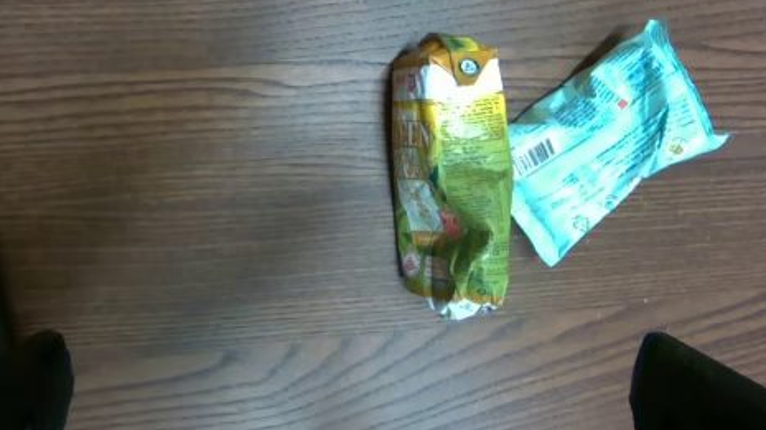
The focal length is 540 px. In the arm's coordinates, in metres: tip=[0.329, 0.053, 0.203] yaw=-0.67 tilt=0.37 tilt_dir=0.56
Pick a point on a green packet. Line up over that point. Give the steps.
Green packet: pixel (452, 170)
Where the gripper would land: (294, 191)
Offset right in the image ≈ 0.074 m
Offset up in the image ≈ 0.018 m
Image right, in the arm's axes = (cos(yaw), sin(yaw)) = (cos(-0.67), sin(-0.67)) = (0.784, -0.621)
Image up, in the arm's axes = (-sin(yaw), cos(yaw)) = (0.621, 0.784)
Move = offset right × image right + offset up × image up = 0.074 × (0.784, -0.621) + 0.018 × (0.621, 0.784) = (0.069, -0.032) m
New position = tip + move = (0.329, 0.053) + (0.069, -0.032) = (0.398, 0.021) m
Distance to move = √(0.069² + (-0.032)²) = 0.076 m
Lined up before moving (within 0.02 m)? 0.076 ≥ 0.02, so no
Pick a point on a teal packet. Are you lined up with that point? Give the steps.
Teal packet: pixel (621, 124)
Where the gripper would land: (294, 191)
Offset right in the image ≈ 0.180 m
Offset up in the image ≈ 0.040 m
Image right, in the arm's axes = (cos(yaw), sin(yaw)) = (cos(-0.67), sin(-0.67)) = (0.784, -0.621)
Image up, in the arm's axes = (-sin(yaw), cos(yaw)) = (0.621, 0.784)
Move = offset right × image right + offset up × image up = 0.180 × (0.784, -0.621) + 0.040 × (0.621, 0.784) = (0.166, -0.080) m
New position = tip + move = (0.329, 0.053) + (0.166, -0.080) = (0.495, -0.027) m
Distance to move = √(0.166² + (-0.080)²) = 0.184 m
Lined up (within 0.02 m)? 0.184 ≥ 0.02, so no
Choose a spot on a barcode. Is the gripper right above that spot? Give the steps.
Barcode: pixel (541, 154)
Where the gripper would land: (294, 191)
Offset right in the image ≈ 0.134 m
Offset up in the image ≈ 0.024 m
Image right, in the arm's axes = (cos(yaw), sin(yaw)) = (cos(-0.67), sin(-0.67)) = (0.784, -0.621)
Image up, in the arm's axes = (-sin(yaw), cos(yaw)) = (0.621, 0.784)
Move = offset right × image right + offset up × image up = 0.134 × (0.784, -0.621) + 0.024 × (0.621, 0.784) = (0.120, -0.064) m
New position = tip + move = (0.329, 0.053) + (0.120, -0.064) = (0.449, -0.011) m
Distance to move = √(0.120² + (-0.064)²) = 0.136 m
Lined up (within 0.02 m)? 0.136 ≥ 0.02, so no
